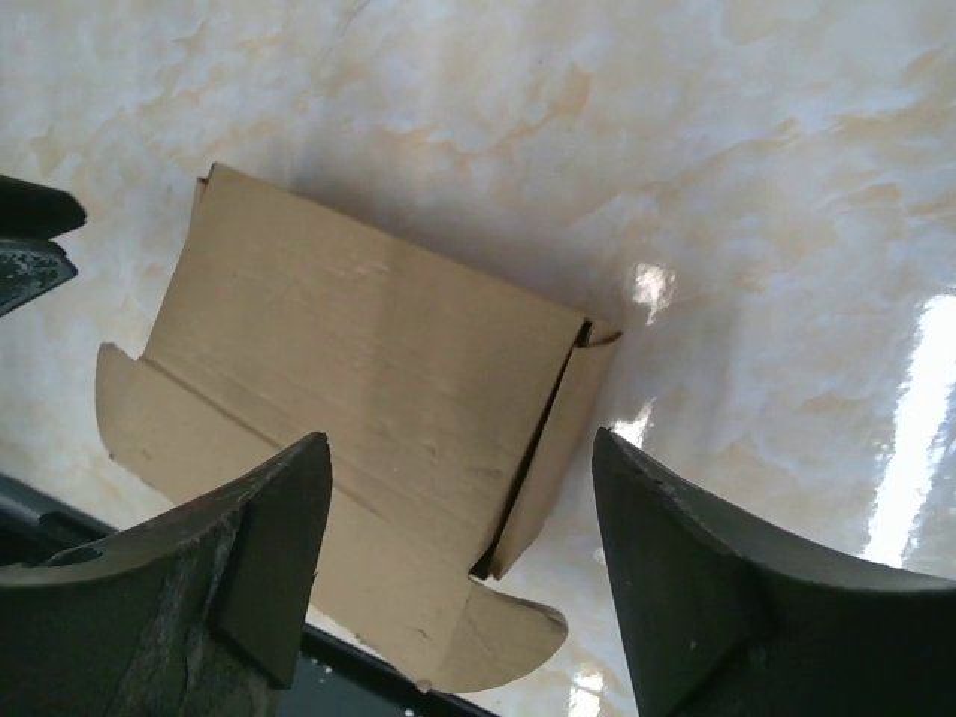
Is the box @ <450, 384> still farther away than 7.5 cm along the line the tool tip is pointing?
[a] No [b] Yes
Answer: a
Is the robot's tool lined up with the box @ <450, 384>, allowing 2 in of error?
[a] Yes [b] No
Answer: a
